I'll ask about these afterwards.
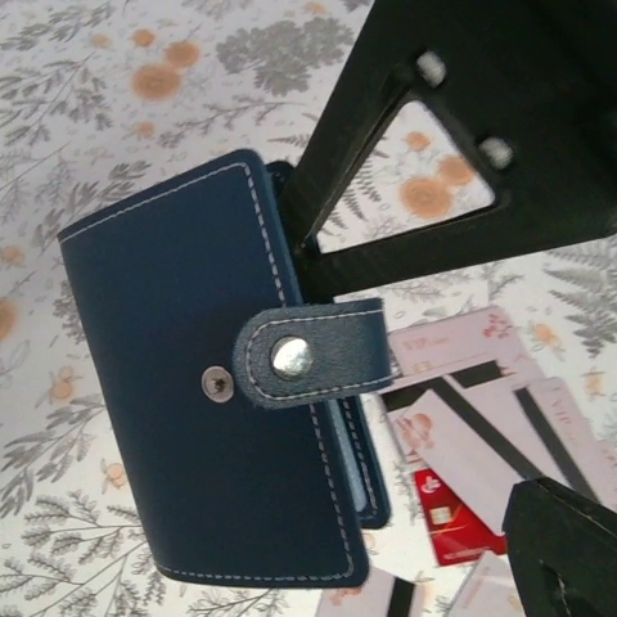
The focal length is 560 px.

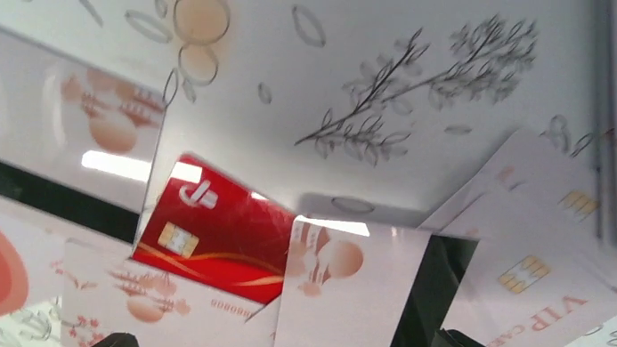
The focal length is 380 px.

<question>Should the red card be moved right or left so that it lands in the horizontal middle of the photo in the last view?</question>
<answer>Right.</answer>
